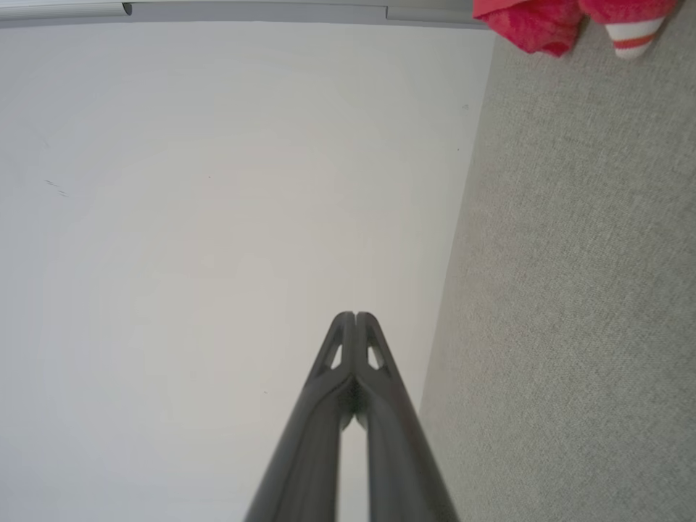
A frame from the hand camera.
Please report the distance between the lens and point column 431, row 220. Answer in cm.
55.9
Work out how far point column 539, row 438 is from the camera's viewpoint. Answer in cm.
22.4
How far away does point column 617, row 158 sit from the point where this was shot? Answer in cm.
16.3
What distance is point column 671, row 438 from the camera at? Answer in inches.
5.4
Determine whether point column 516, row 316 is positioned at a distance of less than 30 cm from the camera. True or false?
True.
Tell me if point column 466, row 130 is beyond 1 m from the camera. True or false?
False.
